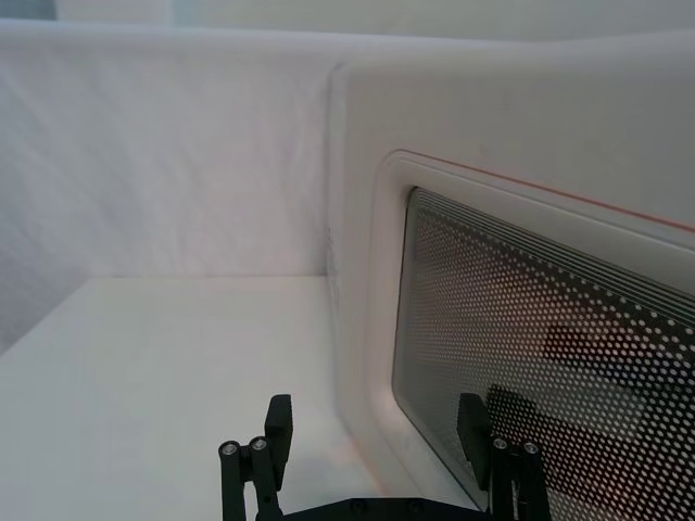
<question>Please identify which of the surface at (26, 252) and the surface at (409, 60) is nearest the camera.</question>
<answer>The surface at (409, 60)</answer>
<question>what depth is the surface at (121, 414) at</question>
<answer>32.8 cm</answer>
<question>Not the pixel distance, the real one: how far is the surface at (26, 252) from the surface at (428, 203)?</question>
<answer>55.6 cm</answer>
